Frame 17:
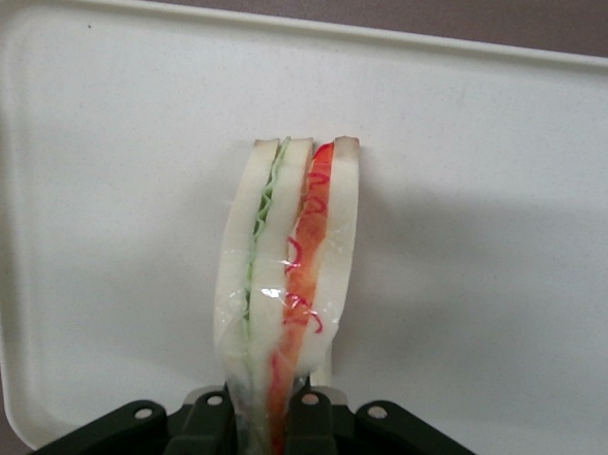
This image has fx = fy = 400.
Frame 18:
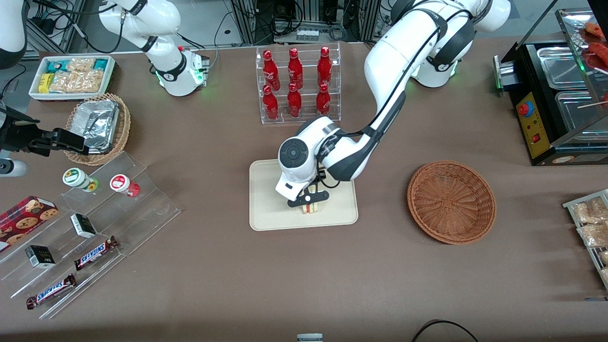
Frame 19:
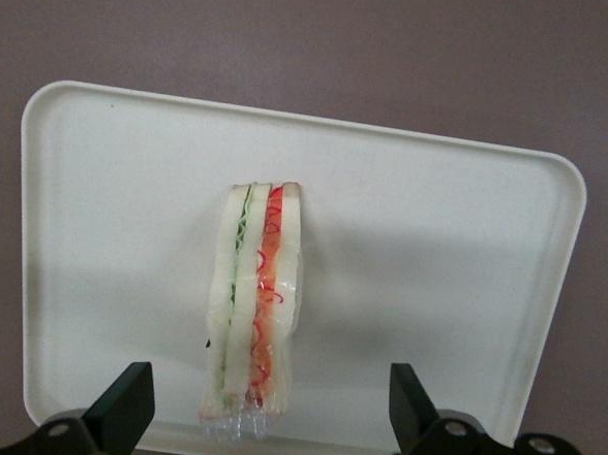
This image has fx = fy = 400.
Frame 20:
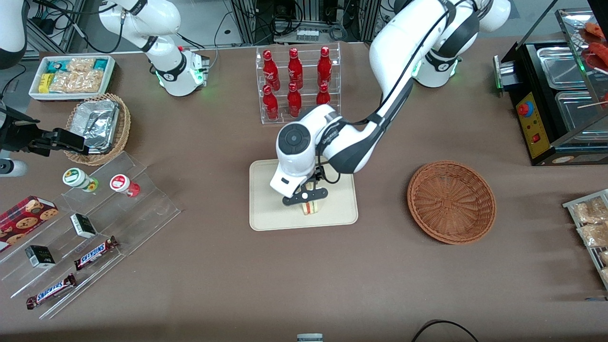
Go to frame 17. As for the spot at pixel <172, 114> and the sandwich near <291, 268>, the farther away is the spot at pixel <172, 114>.
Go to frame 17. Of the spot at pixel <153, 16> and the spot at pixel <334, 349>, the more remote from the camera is the spot at pixel <334, 349>.
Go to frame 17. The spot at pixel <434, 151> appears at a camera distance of 0.19 metres.
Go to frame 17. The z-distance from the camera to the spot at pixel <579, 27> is 0.18 metres.
